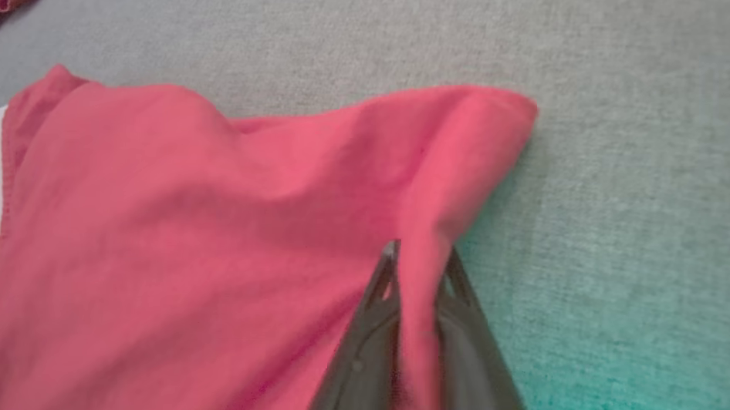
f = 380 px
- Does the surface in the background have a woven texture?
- Yes, the background surface has a visibly woven texture.
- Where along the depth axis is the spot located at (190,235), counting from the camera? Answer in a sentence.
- The spot located at (190,235) sits about 10.7 centimeters away.
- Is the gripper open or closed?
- Closed on the material between its jaws
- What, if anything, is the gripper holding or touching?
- A pinkish-red cloth
